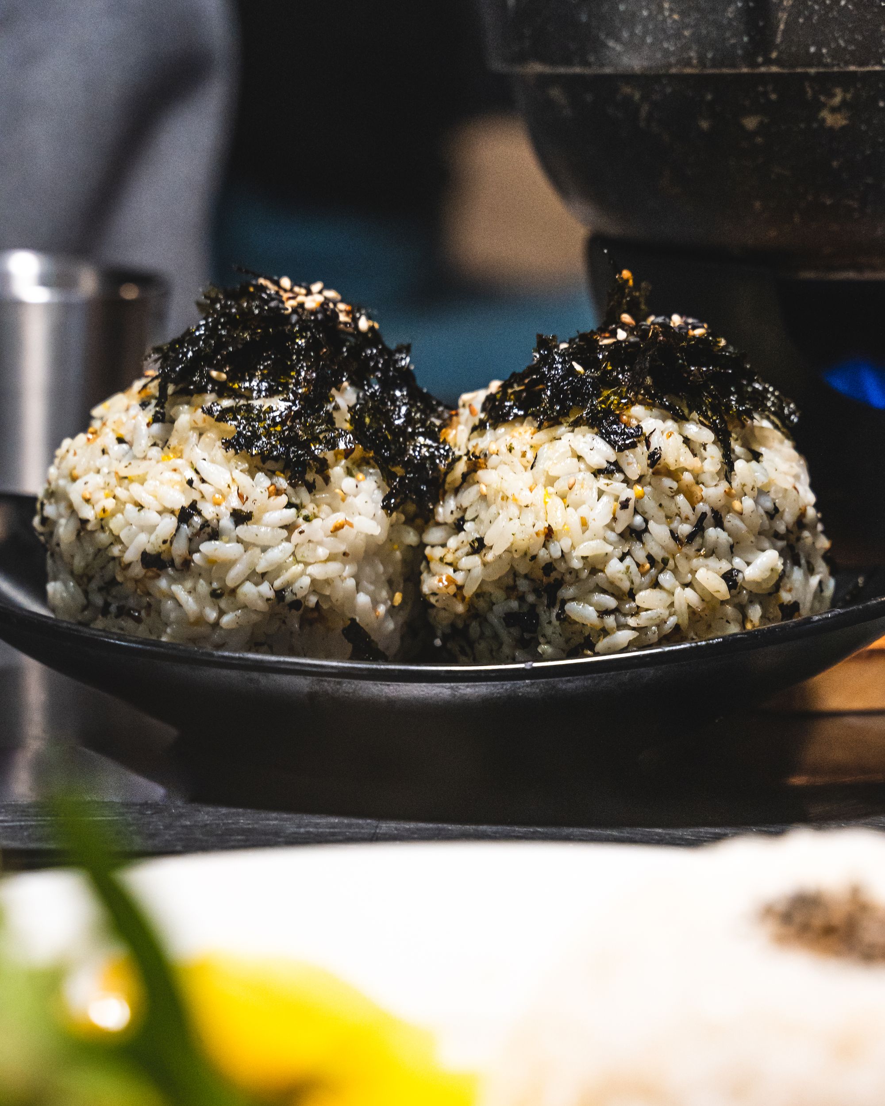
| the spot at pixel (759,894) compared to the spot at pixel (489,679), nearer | the spot at pixel (759,894) |
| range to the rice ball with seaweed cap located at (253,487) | 37.1 centimeters |
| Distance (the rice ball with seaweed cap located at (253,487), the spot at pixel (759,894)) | 13.1 centimeters |
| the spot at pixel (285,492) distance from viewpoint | 37.3 centimeters |
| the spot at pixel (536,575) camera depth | 36.7 centimeters |
